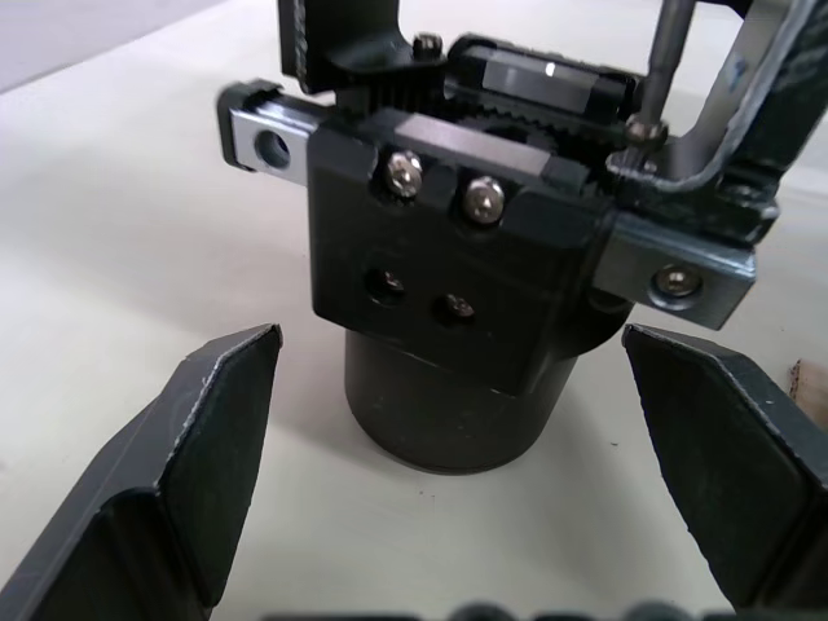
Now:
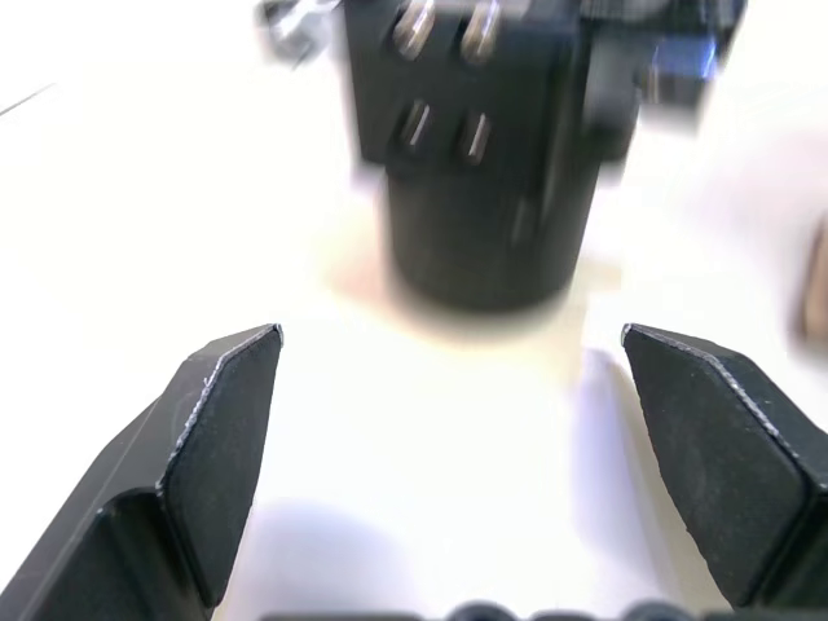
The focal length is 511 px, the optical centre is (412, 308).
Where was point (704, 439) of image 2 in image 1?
on the gripper
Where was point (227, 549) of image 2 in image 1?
on the gripper
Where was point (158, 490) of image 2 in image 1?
on the gripper
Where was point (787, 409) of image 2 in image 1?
on the gripper
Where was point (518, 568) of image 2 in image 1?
out of view
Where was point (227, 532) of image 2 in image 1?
on the gripper
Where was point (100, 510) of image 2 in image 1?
on the gripper
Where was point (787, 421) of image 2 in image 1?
on the gripper
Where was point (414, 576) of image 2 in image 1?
out of view
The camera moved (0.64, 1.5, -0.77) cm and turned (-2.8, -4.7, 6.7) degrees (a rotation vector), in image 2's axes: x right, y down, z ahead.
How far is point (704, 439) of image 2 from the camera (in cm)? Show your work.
Match in image 1: it moves with the camera, so can't triangulate
Depth by eye ≈ 7.2 cm
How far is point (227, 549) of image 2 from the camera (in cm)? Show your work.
Match in image 1: it moves with the camera, so can't triangulate
Depth by eye ≈ 7.2 cm
